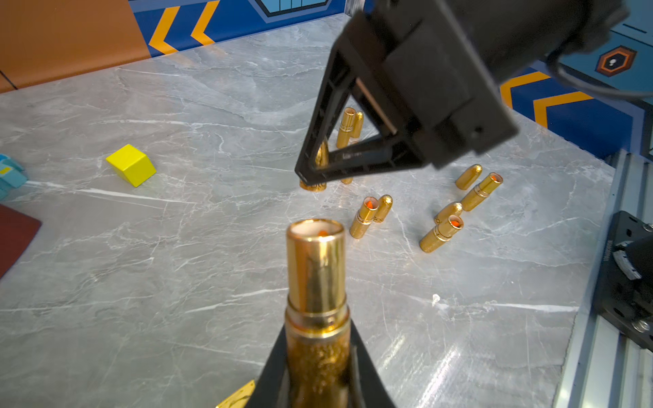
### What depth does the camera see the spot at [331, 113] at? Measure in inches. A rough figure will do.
5 in

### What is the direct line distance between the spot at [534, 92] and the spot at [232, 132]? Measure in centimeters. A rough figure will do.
65 cm

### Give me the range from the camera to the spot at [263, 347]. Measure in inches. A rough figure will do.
8 in

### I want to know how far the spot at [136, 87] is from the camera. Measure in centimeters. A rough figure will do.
37 cm

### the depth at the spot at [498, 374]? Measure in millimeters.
217 mm

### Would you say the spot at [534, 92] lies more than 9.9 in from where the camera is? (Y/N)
Y

